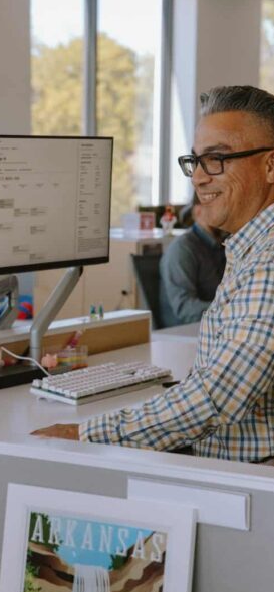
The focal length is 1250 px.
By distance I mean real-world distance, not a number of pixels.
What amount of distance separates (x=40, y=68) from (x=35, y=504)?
795cm

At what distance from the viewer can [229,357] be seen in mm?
2062

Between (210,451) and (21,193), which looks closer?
(210,451)

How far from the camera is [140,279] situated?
5.13 meters

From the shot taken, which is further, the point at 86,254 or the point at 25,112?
the point at 25,112

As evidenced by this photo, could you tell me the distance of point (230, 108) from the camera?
7.43 feet

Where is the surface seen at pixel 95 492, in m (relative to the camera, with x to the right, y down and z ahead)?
(-0.07, 0.32, 2.07)

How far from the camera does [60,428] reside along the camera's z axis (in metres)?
2.33

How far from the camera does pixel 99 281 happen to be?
6.30 m

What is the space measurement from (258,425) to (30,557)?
46 cm

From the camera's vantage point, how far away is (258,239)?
7.32 ft

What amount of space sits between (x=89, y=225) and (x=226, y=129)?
3.30ft

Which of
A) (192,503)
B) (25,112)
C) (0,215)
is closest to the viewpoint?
(192,503)

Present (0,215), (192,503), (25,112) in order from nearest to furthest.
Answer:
(192,503)
(0,215)
(25,112)

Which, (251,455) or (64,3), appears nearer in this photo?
(251,455)

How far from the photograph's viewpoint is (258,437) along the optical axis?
2217 millimetres

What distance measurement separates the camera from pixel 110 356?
3408 mm

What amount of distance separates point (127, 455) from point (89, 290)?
4257 millimetres

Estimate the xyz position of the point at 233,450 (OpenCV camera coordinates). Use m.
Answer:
(0.17, 0.28, 2.24)

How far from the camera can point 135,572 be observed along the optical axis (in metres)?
1.99

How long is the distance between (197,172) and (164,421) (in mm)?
477

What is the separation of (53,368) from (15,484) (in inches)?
38.1

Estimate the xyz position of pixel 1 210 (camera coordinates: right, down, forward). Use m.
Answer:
(-0.32, -0.20, 2.95)
